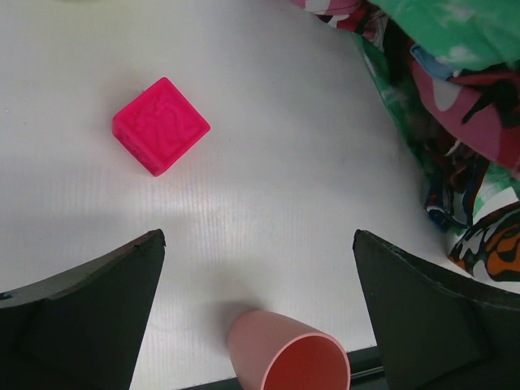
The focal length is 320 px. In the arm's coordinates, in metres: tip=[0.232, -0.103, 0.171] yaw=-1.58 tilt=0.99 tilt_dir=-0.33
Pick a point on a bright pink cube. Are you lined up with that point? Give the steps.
Bright pink cube: at (159, 125)
Where the gripper would land if lowered straight down: (186, 224)
Gap right in the picture: about -0.031 m
Gap up in the picture: about 0.076 m
Picture right, in the arm's axes = (cos(yaw), sin(yaw)) = (cos(-1.58), sin(-1.58)) = (-0.009, -1.000)
Picture up, in the arm's axes = (-sin(yaw), cos(yaw)) = (1.000, -0.009)
Move = gap right * picture right + gap up * picture up = -0.031 * (-0.009, -1.000) + 0.076 * (1.000, -0.009) = (0.076, 0.030) m
Target = tip + move = (0.232, -0.103) + (0.076, 0.030) = (0.308, -0.073) m
Distance to move = sqrt(0.076^2 + 0.030^2) = 0.082 m
Lined up (within 0.02 m)? 0.082 >= 0.02, so no
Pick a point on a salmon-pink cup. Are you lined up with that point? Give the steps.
Salmon-pink cup: at (288, 343)
Where the gripper would land if lowered straight down: (186, 224)
Gap right in the picture: about 0.048 m
Gap up in the picture: about -0.079 m
Picture right, in the arm's axes = (cos(yaw), sin(yaw)) = (cos(-1.58), sin(-1.58)) = (-0.009, -1.000)
Picture up, in the arm's axes = (-sin(yaw), cos(yaw)) = (1.000, -0.009)
Move = gap right * picture right + gap up * picture up = 0.048 * (-0.009, -1.000) + (-0.079) * (1.000, -0.009) = (-0.079, -0.047) m
Target = tip + move = (0.232, -0.103) + (-0.079, -0.047) = (0.153, -0.150) m
Distance to move = sqrt((-0.079)^2 + (-0.047)^2) = 0.092 m
Lined up (within 0.02 m)? 0.092 >= 0.02, so no
